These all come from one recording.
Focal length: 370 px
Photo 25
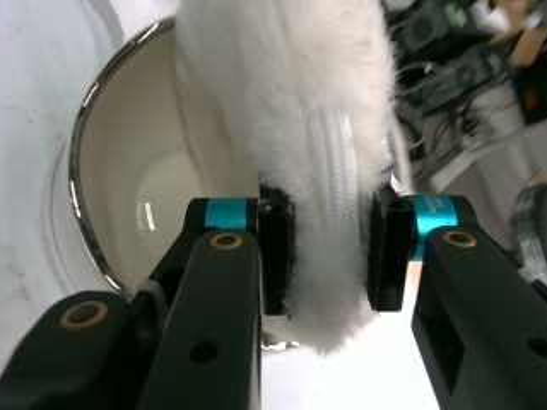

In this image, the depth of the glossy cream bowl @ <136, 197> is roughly 18.0 centimeters.
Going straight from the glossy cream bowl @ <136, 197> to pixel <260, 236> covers 11.1 centimeters.
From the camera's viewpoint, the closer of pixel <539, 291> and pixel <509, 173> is pixel <539, 291>.
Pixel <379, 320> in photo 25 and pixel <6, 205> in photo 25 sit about 23.9 centimeters from each other.
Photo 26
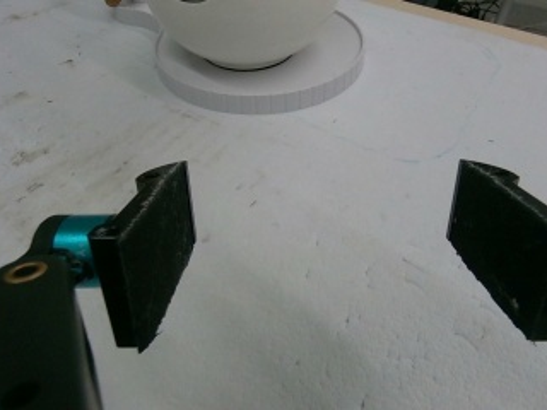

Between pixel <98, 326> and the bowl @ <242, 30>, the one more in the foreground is pixel <98, 326>.
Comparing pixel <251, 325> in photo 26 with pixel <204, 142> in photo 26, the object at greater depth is pixel <204, 142> in photo 26.
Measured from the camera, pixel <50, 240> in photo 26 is 8.3 centimeters away.
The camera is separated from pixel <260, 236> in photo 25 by 8.9 centimeters.
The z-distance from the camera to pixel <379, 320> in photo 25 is 27.2 centimeters.
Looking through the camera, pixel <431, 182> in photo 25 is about 143.7 centimeters away.
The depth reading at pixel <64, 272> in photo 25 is 16.9 centimeters.
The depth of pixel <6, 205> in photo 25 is 16.9 centimeters.
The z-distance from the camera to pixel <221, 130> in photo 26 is 24.6 centimeters.
